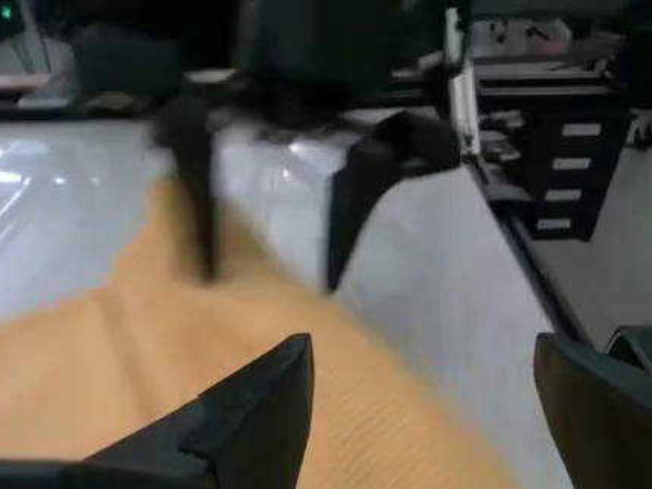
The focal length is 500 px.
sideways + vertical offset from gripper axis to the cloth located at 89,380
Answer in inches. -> left by 6.4 inches, down by 3.2 inches
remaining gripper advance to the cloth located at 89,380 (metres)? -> ~0.126 metres
